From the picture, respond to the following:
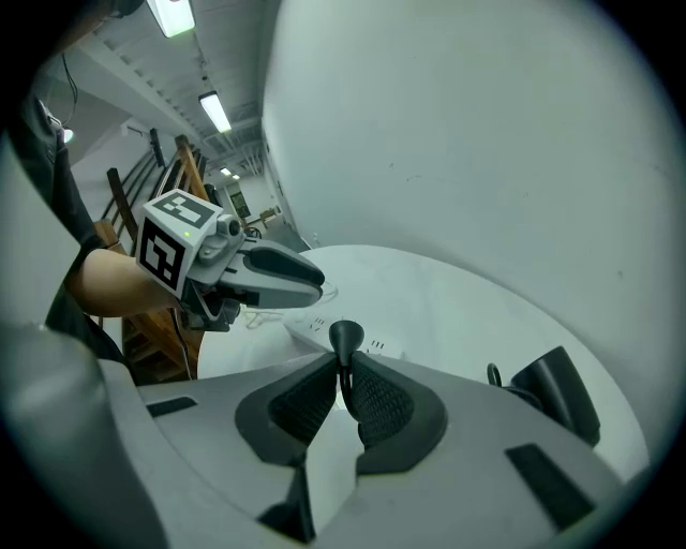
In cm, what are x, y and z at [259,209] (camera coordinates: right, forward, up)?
(-211.3, 360.5, 159.4)

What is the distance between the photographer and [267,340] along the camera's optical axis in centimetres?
28.2

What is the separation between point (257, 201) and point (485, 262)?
14.554 ft

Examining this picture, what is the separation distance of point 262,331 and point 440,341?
32.4 centimetres

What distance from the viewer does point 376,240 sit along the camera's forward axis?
0.63 meters

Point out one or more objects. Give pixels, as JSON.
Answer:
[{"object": "plug", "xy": [345, 340]}]

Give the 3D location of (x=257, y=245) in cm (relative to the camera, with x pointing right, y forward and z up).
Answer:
(-10.8, 18.5, 3.5)

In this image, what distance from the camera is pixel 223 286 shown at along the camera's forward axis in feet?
0.41

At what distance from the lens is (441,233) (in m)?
0.34

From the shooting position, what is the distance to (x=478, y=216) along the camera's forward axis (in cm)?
24.3

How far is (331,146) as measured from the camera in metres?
0.59

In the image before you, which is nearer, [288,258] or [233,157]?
[288,258]

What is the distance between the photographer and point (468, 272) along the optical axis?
0.30 m

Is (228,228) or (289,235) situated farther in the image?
(289,235)

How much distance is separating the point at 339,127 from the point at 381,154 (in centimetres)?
25.7

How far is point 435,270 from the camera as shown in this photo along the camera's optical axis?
329mm

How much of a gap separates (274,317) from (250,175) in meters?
4.40
